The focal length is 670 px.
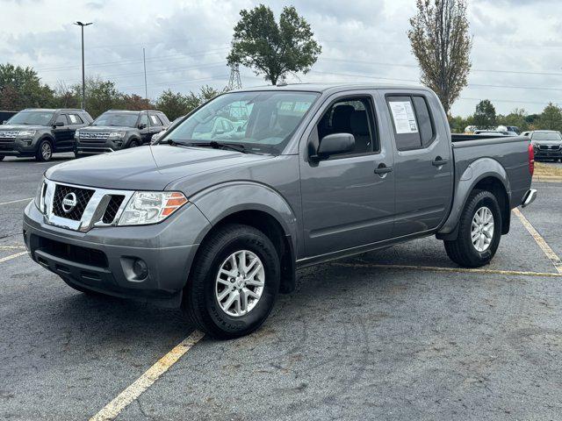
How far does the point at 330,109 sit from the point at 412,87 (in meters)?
1.19

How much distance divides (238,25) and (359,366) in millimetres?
76785

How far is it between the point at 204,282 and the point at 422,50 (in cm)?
4001

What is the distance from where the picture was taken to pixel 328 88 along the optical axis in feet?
17.9

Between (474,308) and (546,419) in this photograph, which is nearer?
(546,419)

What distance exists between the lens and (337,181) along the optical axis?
203 inches

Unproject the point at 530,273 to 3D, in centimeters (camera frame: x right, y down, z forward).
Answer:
(247, 62, 662)

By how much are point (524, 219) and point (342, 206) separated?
5991mm

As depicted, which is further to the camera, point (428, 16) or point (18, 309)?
point (428, 16)

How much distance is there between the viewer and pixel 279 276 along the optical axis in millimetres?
4812

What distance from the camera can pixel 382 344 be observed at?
4.49m

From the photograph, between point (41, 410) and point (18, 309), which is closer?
point (41, 410)

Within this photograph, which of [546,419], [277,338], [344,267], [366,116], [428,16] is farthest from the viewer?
[428,16]

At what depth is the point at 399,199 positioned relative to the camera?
5711 millimetres

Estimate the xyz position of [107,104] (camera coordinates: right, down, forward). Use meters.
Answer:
(-13.44, -8.20, 51.94)

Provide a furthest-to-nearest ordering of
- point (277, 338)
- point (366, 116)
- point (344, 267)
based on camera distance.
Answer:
point (344, 267), point (366, 116), point (277, 338)

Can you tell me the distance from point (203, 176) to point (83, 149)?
55.1 ft

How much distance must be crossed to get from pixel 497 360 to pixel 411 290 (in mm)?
1732

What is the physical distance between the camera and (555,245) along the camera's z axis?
26.6 feet

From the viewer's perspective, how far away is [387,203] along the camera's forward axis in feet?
18.4

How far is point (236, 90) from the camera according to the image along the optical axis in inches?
240

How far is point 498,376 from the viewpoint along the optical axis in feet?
13.0

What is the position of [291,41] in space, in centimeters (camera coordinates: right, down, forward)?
(124, -1913, 7581)
